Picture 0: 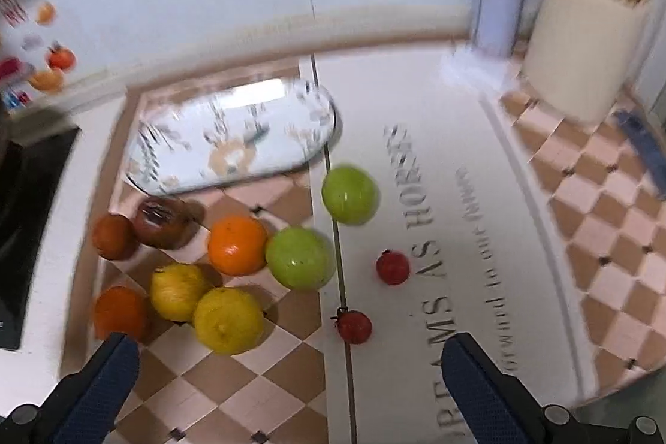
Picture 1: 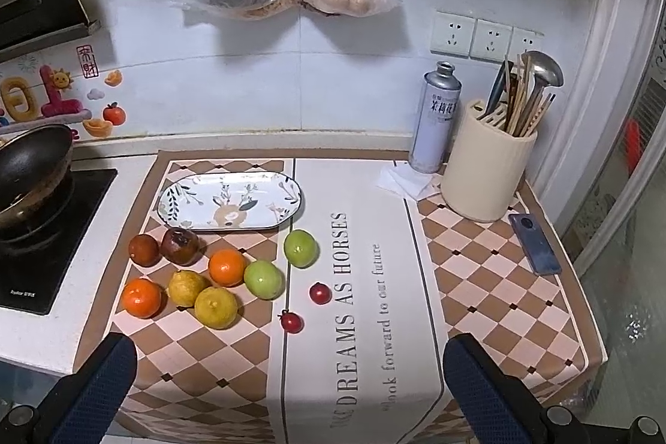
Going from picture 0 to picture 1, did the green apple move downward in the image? yes
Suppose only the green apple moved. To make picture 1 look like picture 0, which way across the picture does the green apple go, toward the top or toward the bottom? toward the top
